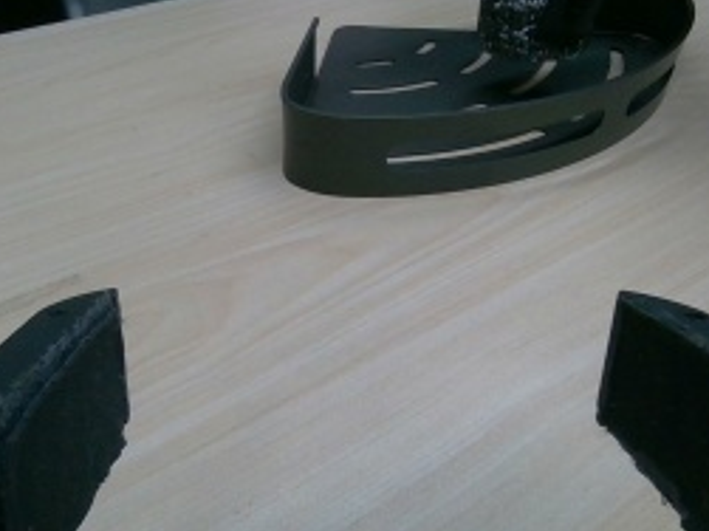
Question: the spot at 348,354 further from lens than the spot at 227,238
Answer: No.

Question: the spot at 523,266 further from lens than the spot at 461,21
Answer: No.

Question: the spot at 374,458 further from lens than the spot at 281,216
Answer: No.

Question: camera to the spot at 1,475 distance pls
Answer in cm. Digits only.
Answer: 6.2

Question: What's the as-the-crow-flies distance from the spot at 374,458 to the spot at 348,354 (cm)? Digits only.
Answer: 4.3

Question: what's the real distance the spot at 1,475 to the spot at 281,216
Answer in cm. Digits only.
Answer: 22.1

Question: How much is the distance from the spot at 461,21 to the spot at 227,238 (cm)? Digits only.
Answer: 29.3

